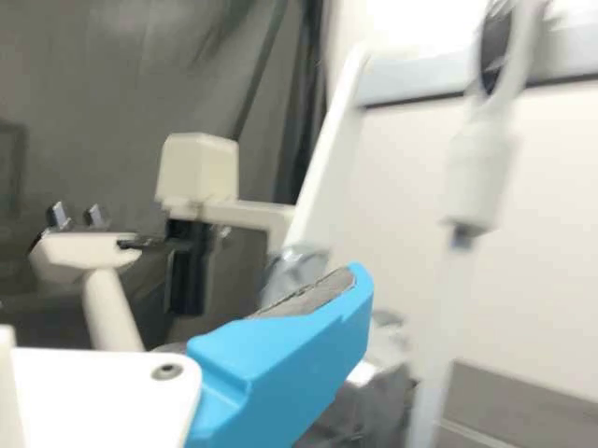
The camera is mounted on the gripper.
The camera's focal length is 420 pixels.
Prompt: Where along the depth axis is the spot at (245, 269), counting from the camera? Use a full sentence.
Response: Measured from the camera, the spot at (245, 269) is 118.2 cm away.

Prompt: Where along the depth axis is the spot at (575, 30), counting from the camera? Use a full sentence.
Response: Measured from the camera, the spot at (575, 30) is 22.4 cm away.

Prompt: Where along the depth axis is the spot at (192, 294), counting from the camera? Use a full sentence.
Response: Measured from the camera, the spot at (192, 294) is 43.5 cm away.

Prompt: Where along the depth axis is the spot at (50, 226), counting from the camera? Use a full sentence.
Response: Measured from the camera, the spot at (50, 226) is 58.6 cm away.

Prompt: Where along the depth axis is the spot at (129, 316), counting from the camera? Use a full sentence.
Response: Measured from the camera, the spot at (129, 316) is 54.8 cm away.

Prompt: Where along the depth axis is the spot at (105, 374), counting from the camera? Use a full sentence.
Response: Measured from the camera, the spot at (105, 374) is 6.3 cm away.

